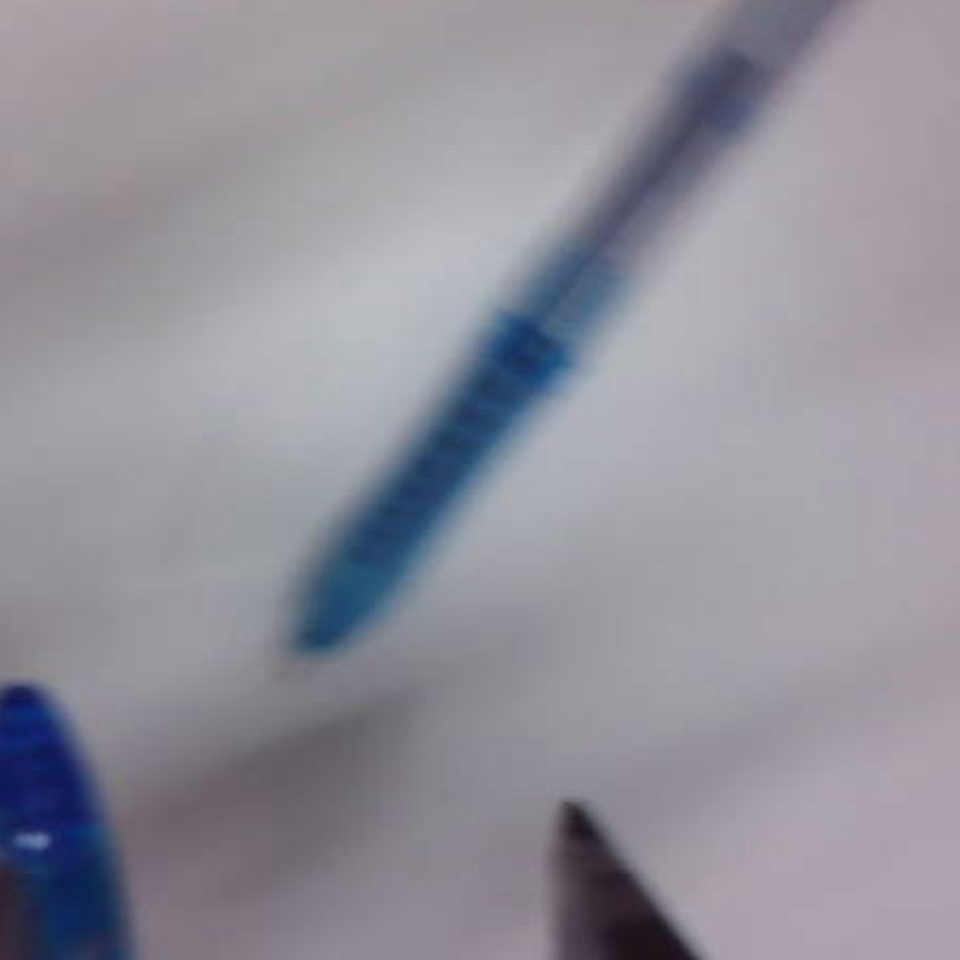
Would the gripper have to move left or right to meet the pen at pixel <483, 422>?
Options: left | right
right
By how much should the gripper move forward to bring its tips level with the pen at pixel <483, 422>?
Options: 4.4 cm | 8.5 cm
4.4 cm
